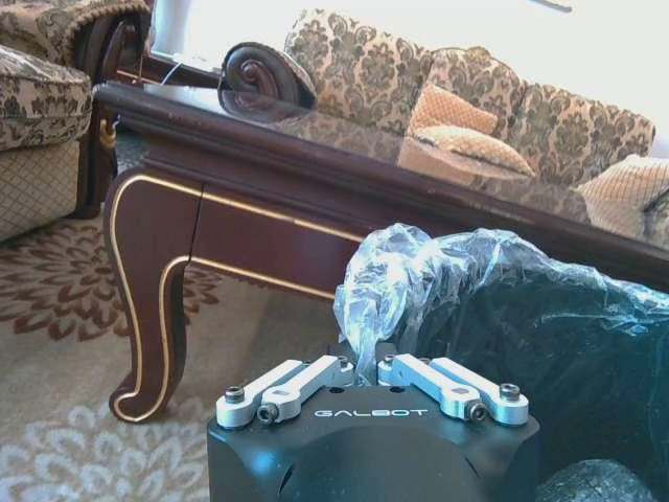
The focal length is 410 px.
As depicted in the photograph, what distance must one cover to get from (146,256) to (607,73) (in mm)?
2649

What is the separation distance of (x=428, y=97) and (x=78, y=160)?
5.074 ft

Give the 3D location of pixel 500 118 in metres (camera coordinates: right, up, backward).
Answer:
(0.835, 0.703, -2.082)

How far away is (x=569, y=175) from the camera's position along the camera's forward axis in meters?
2.093

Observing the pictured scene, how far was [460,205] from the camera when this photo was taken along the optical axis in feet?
1.575

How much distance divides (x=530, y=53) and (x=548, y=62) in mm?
111

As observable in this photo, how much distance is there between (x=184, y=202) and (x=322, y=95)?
66.14 inches

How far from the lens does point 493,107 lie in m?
2.069

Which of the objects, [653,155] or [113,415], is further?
[653,155]

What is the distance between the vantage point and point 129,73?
4.364ft

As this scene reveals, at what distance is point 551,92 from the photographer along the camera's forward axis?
6.728 ft

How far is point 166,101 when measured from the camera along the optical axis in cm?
45.0

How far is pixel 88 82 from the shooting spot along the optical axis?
0.956 metres

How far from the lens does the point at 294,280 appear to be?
55.7 centimetres

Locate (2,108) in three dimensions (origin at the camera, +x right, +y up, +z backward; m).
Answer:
(-0.590, 0.263, -0.722)

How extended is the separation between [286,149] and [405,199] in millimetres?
149

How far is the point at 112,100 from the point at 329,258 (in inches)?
12.08

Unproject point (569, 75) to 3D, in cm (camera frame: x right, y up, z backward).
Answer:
(129.3, 100.4, -226.1)

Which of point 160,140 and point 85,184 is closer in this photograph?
point 160,140

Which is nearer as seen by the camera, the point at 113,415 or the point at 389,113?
the point at 113,415

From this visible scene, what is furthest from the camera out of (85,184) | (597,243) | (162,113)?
(85,184)

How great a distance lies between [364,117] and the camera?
6.719 feet

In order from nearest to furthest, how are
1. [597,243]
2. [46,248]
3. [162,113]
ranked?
1. [162,113]
2. [597,243]
3. [46,248]
